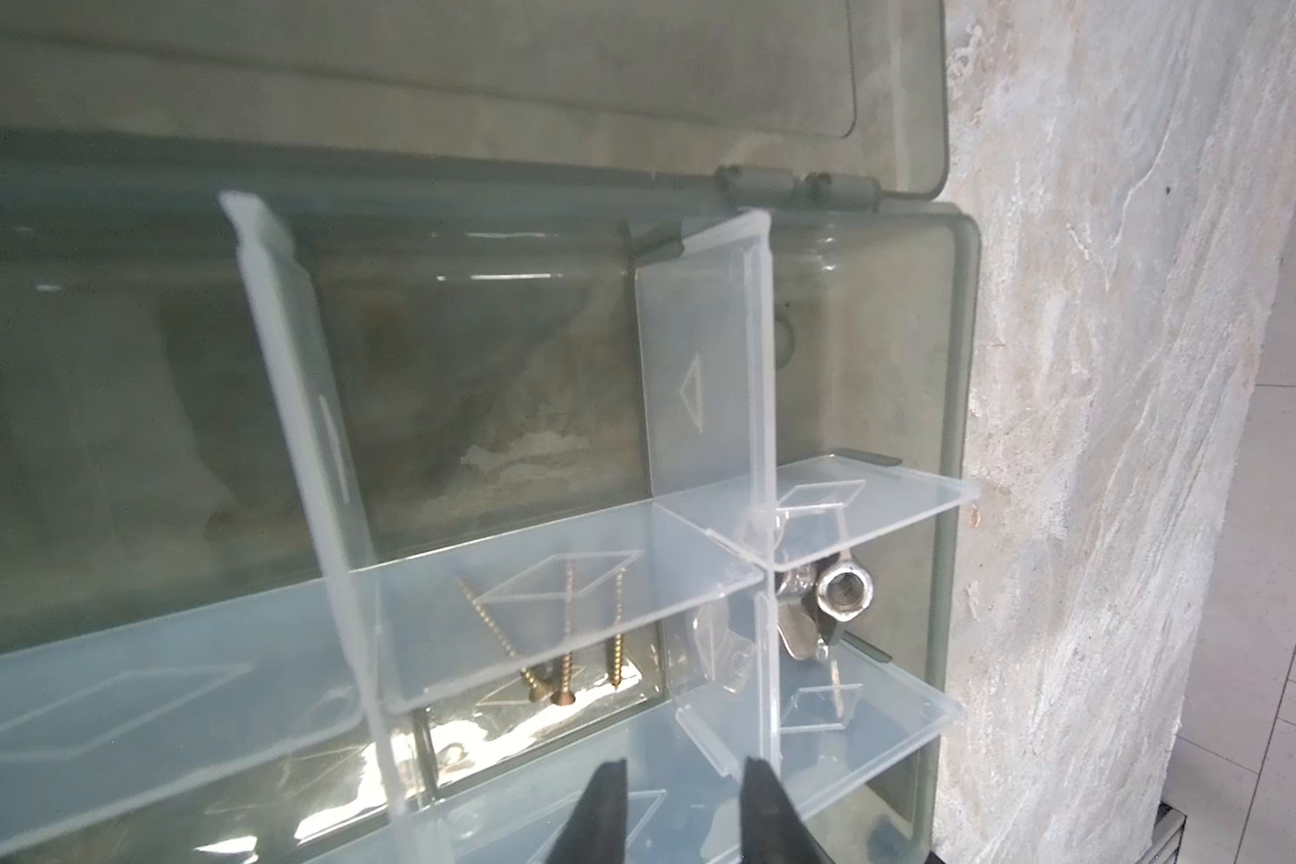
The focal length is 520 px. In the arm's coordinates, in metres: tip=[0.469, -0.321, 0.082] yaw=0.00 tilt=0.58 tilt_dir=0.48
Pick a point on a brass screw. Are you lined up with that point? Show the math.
Brass screw: pixel (539, 689)
Spot straight below the gripper: (559, 634)
Offset right in the image ≈ -0.007 m
Offset up in the image ≈ -0.013 m
Image right, in the arm's axes = (cos(yaw), sin(yaw)) = (cos(0.00), sin(0.00)) = (1.000, 0.000)
Image up, in the arm's axes = (-sin(yaw), cos(yaw)) = (0.000, 1.000)
Move = offset right × image right + offset up × image up = -0.007 × (1.000, 0.000) + (-0.013) × (0.000, 1.000) = (-0.007, -0.013) m
New position = tip + move = (0.469, -0.321) + (-0.007, -0.013) = (0.462, -0.334) m
Length of the move = √((-0.007)² + (-0.013)²) = 0.015 m
Lined up (within 0.02 m)? 0.015 < 0.02, so yes
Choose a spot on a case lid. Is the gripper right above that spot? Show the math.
Case lid: pixel (690, 82)
Spot straight below the gripper: (559, 634)
Offset right in the image ≈ 0.040 m
Offset up in the image ≈ 0.138 m
Image right, in the arm's axes = (cos(yaw), sin(yaw)) = (cos(0.00), sin(0.00)) = (1.000, 0.000)
Image up, in the arm's axes = (-sin(yaw), cos(yaw)) = (0.000, 1.000)
Move = offset right × image right + offset up × image up = 0.040 × (1.000, 0.000) + 0.138 × (0.000, 1.000) = (0.040, 0.138) m
New position = tip + move = (0.469, -0.321) + (0.040, 0.138) = (0.509, -0.183) m
Length of the move = √(0.040² + 0.138²) = 0.144 m
Lined up (within 0.02 m)? 0.144 ≥ 0.02, so no
